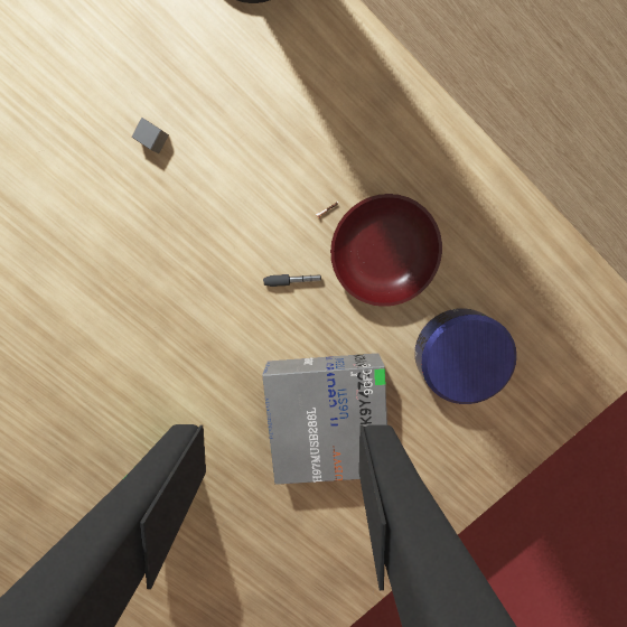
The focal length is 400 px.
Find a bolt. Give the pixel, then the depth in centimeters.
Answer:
(326, 209), 35.5 centimeters

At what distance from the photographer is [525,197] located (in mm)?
355

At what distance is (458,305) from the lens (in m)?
0.377

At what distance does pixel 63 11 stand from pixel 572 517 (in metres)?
0.805

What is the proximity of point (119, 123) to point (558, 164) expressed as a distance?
49.14 inches

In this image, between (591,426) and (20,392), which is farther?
(591,426)

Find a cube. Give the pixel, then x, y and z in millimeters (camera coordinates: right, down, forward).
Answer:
(150, 136), at (-136, -148, 330)

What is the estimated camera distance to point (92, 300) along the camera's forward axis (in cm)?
38.0

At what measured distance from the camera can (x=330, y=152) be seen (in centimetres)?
34.9

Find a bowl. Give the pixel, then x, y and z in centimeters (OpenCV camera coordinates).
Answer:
[386, 250], at (6.7, -5.8, 36.3)

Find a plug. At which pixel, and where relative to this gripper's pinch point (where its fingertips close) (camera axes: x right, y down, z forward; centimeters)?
(288, 280), offset (-1.4, -6.8, 25.3)

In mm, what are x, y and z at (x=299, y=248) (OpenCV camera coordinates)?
(-13, -61, 367)

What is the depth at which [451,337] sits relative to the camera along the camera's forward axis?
348 millimetres

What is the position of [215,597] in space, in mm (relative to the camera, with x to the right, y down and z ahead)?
(-112, 326, 455)

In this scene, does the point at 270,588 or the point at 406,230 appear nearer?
the point at 406,230

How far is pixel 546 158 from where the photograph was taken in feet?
3.837

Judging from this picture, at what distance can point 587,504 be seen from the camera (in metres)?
0.544

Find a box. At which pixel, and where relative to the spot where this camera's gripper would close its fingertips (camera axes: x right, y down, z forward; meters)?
(321,414), offset (0.016, 0.055, 0.252)

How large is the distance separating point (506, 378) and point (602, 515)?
1.093 ft

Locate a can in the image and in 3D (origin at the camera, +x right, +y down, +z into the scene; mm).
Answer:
(465, 356), at (135, 38, 352)

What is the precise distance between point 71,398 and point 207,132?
0.294 meters

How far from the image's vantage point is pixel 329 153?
1.145 ft

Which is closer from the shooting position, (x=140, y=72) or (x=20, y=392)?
(x=140, y=72)
